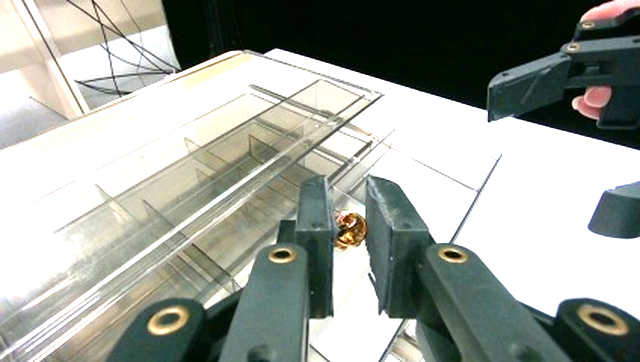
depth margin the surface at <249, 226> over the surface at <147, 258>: 4 cm.
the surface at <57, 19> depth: 128 cm.
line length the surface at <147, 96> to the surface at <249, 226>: 13 cm.
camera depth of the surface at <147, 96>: 23 cm.
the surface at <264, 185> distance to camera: 16 cm.
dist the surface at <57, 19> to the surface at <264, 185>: 163 cm.
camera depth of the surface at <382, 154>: 23 cm.
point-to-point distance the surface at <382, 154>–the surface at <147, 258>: 16 cm.
